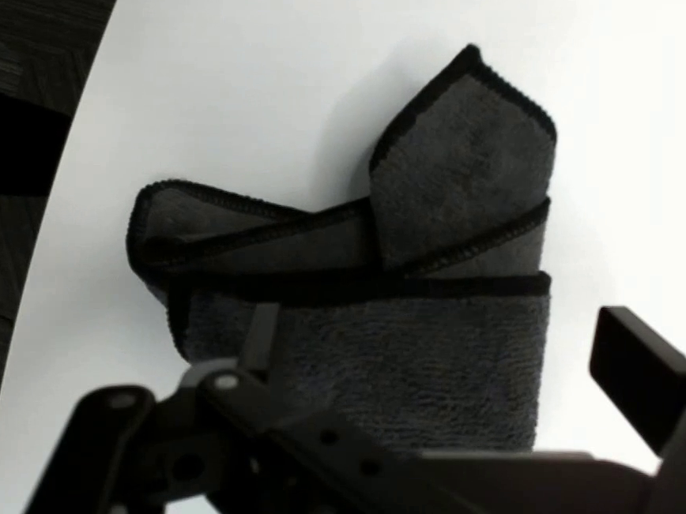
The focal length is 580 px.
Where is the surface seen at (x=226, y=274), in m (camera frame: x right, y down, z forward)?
(-0.040, 0.006, 0.197)

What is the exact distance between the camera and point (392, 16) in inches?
8.95

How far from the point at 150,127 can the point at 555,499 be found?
20.4cm

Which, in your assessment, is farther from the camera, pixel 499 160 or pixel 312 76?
pixel 312 76

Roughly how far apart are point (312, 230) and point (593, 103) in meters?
0.119

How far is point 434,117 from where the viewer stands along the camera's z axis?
186 mm

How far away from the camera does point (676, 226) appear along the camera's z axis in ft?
0.741

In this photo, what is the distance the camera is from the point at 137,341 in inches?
9.43

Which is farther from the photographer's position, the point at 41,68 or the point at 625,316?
the point at 41,68

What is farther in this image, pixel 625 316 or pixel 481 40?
pixel 481 40

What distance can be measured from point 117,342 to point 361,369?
4.48 inches

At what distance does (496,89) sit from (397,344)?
87 millimetres

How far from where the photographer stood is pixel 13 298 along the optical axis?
1077 millimetres

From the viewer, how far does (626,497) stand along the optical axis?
88 mm

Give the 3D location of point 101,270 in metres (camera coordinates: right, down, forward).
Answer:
(-0.101, 0.006, 0.239)

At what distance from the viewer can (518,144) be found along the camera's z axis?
18.5 cm

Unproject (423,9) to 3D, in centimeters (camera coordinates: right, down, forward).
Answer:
(3.1, -9.6, 22.7)

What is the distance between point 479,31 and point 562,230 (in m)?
0.083

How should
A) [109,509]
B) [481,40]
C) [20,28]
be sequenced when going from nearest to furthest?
[109,509] < [481,40] < [20,28]

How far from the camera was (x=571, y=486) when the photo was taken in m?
0.090

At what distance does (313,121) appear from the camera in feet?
0.758

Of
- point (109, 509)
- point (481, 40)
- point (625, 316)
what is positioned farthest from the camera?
point (481, 40)

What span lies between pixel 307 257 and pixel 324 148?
0.053 meters
